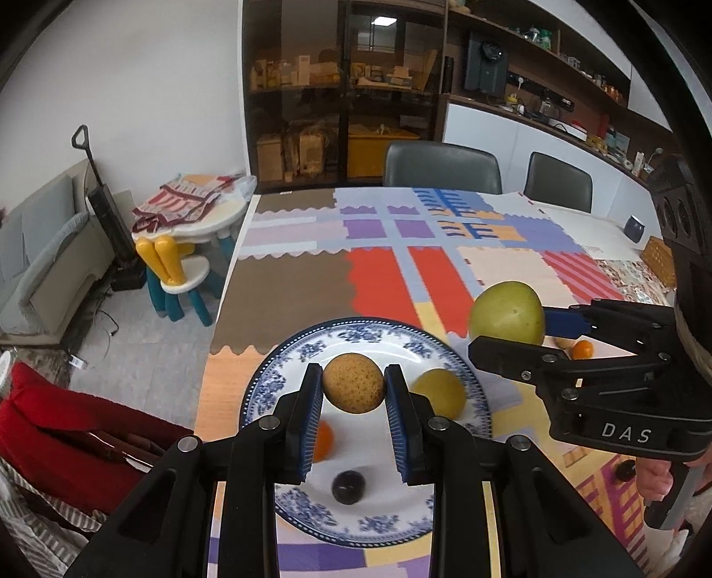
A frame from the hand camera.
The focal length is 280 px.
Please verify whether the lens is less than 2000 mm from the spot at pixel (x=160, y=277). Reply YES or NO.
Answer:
YES.
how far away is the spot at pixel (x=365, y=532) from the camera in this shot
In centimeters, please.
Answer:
It's roughly 13.7 cm from the lens.
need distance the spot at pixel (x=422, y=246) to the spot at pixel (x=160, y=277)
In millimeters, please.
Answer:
I'd say 1127 mm.
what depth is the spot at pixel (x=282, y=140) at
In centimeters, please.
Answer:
Estimated at 110.8 cm.
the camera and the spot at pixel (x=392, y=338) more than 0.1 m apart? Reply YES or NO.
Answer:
YES.
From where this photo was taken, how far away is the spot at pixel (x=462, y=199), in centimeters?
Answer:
About 60.1 cm.
